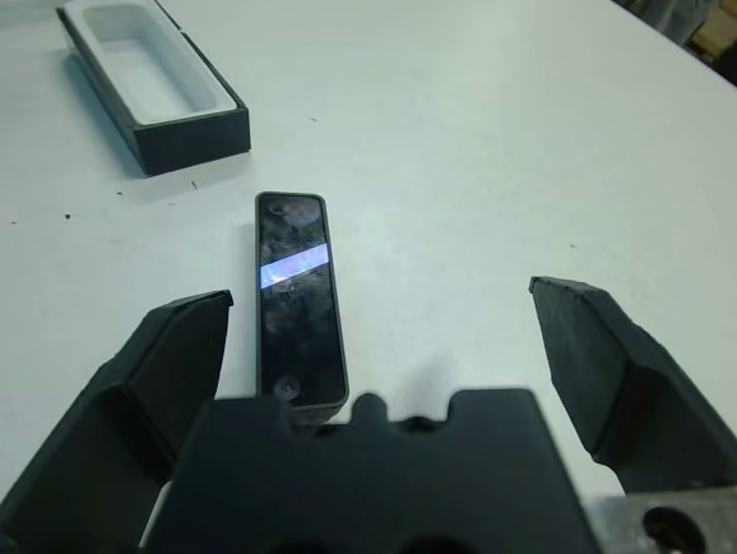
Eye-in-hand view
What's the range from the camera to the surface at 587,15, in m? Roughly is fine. 0.42 meters
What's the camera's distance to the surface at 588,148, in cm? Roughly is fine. 27 centimeters
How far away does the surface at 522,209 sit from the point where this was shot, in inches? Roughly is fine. 8 inches
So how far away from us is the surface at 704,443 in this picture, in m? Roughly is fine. 0.06 meters
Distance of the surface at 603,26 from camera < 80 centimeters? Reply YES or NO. YES
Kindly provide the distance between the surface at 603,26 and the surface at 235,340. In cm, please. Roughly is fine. 51 centimeters
